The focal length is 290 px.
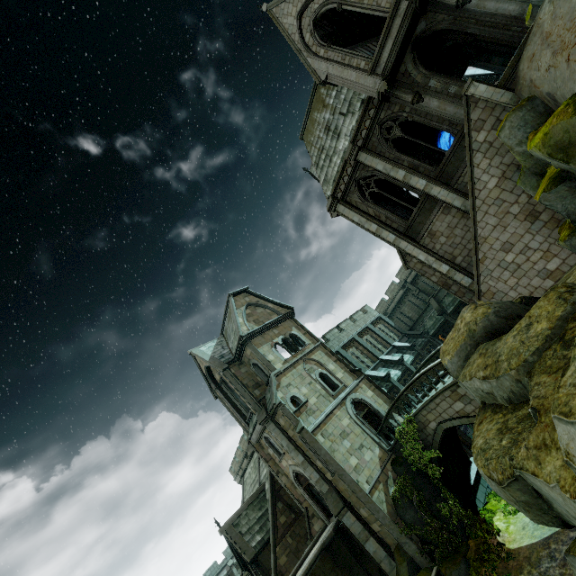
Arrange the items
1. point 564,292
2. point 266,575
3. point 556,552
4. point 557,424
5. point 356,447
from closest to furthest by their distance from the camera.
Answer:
1. point 557,424
2. point 564,292
3. point 556,552
4. point 356,447
5. point 266,575

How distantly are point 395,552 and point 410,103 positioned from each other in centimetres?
2406

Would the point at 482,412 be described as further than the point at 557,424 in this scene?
Yes

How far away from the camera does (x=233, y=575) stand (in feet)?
134

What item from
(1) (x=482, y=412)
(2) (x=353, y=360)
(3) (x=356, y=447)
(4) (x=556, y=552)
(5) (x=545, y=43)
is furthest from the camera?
(2) (x=353, y=360)

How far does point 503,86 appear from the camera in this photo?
34.7 feet

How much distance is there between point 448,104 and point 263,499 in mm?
31478

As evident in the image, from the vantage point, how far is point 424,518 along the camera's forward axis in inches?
625

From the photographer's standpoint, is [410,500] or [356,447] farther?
[356,447]

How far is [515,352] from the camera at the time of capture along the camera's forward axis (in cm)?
573

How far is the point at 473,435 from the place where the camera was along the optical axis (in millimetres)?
6367

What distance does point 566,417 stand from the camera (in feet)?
10.2

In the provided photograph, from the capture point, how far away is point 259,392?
75.5ft

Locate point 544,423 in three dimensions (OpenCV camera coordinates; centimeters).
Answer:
(366, 194, 412)

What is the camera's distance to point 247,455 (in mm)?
33875

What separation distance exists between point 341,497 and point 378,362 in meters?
13.7

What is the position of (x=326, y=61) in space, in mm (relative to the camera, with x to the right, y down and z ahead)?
(2173, -12857, 16359)

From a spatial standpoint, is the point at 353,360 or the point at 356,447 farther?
the point at 353,360

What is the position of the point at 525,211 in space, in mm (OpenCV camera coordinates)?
(9515, -3051, 11555)

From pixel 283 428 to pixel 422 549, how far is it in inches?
396

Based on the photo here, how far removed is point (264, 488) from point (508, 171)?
2939 centimetres

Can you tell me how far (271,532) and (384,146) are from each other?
94.2ft

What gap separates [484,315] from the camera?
7.99 meters
